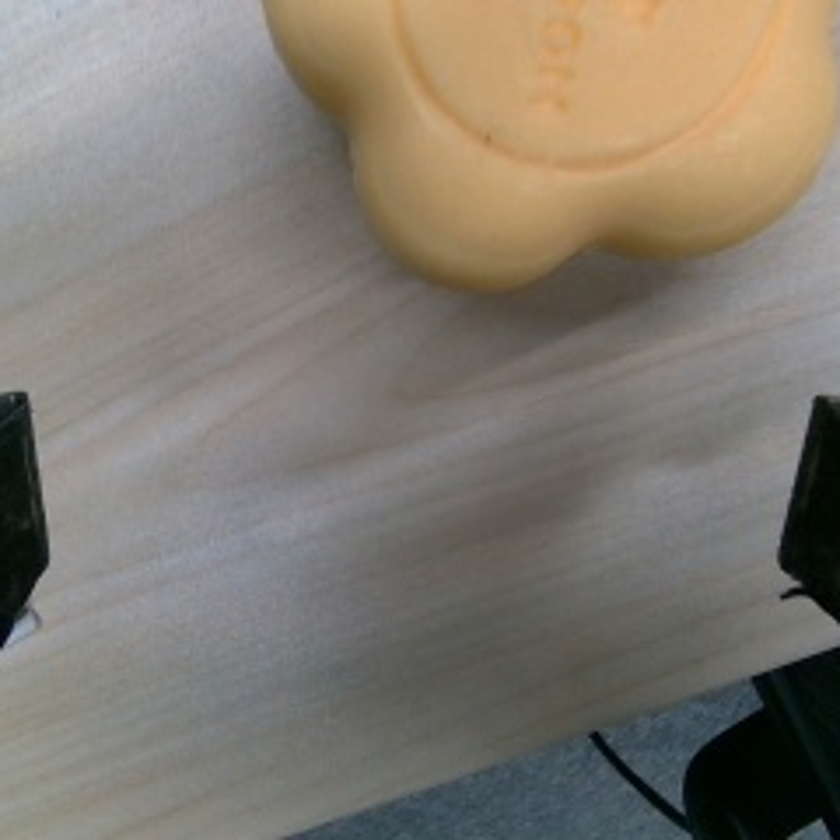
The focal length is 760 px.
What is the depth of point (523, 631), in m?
0.130
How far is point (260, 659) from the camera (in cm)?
13.4
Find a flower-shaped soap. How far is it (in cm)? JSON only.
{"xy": [568, 127], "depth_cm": 7.6}
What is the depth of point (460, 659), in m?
0.131
